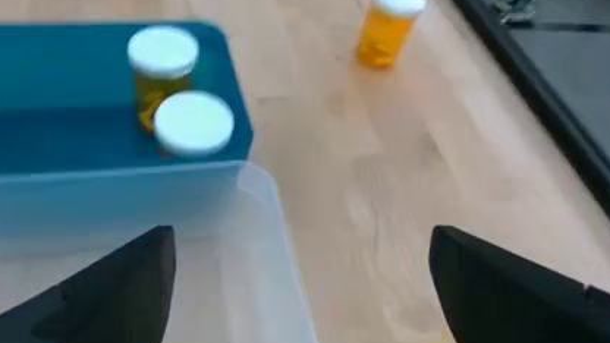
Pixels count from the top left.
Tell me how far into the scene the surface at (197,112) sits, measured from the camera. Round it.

The depth is 0.27 m.

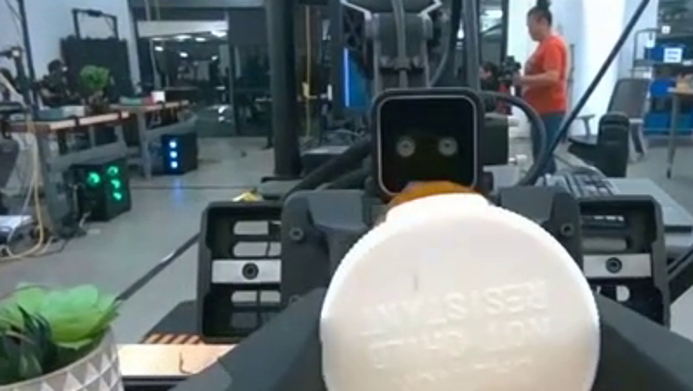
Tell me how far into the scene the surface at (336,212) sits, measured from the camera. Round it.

The depth is 0.20 m.

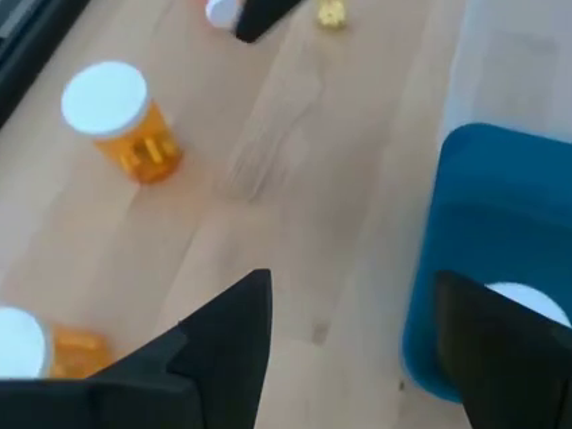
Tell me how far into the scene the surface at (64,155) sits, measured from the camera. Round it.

The depth is 0.30 m.

